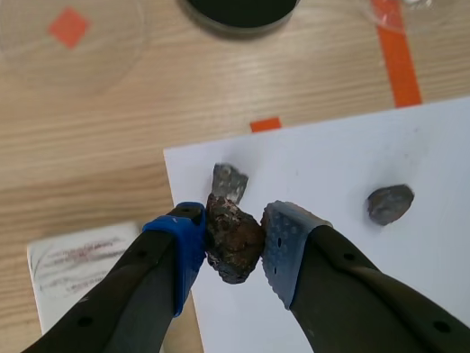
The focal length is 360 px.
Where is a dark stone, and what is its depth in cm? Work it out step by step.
Position in the image: (234, 236)
Edges: (235, 204), (235, 283)
Apparent size = 283 − 204 = 79 px
Actual size ≈ 3.0 cm
Distance = focal length × actual size ÷ apparent size = 360 × 3.0 ÷ 79 = 13.7 cm
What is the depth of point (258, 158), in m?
0.22
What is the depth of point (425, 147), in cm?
23.3
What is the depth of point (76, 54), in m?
0.21
